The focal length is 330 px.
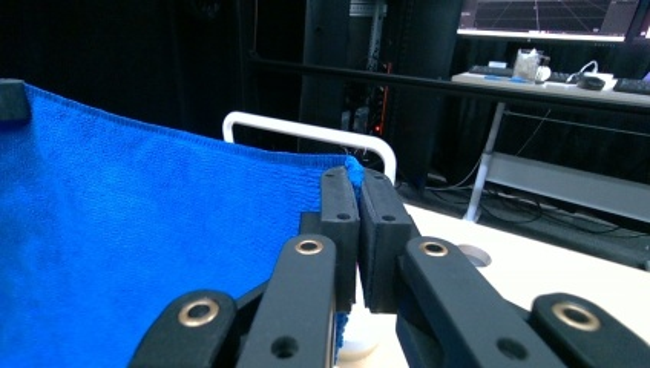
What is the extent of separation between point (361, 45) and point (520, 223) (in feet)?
4.446

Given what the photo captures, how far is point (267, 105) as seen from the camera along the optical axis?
165.2cm

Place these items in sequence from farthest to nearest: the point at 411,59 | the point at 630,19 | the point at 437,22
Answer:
the point at 411,59 > the point at 437,22 > the point at 630,19

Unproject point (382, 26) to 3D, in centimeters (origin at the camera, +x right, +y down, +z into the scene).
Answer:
(34.9, -94.4, 199.8)

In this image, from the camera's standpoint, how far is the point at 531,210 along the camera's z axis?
1840 mm

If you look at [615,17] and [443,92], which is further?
[615,17]

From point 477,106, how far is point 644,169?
79.2 centimetres

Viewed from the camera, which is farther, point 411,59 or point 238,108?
point 411,59

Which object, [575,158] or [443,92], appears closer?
[443,92]

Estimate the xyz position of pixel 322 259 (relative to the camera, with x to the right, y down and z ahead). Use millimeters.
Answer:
(0, 15, 66)

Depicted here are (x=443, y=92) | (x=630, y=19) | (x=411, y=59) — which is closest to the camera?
(x=443, y=92)

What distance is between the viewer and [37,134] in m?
0.201

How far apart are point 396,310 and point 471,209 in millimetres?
1703

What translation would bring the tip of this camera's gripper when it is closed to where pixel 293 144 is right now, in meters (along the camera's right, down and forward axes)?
(-0.169, -0.208, 1.626)

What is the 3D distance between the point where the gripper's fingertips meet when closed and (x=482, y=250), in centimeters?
39.6

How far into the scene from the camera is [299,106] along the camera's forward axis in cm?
174.2

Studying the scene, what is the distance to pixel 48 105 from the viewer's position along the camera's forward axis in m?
0.199

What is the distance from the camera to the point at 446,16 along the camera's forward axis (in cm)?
143.9

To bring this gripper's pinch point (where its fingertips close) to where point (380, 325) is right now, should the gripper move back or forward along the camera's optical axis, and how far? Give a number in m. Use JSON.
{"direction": "forward", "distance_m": 0.186}

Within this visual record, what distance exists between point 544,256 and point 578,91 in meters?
0.853

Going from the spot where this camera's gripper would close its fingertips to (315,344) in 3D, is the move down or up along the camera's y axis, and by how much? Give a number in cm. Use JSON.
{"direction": "down", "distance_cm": 1.7}

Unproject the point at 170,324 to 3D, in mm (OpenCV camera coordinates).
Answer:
(-25, 23, 54)

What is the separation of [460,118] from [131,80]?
1637 mm

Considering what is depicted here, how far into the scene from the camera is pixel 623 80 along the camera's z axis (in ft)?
3.519

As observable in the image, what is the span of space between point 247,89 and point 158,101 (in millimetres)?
384

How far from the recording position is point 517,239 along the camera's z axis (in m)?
0.468

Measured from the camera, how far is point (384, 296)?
8.1cm
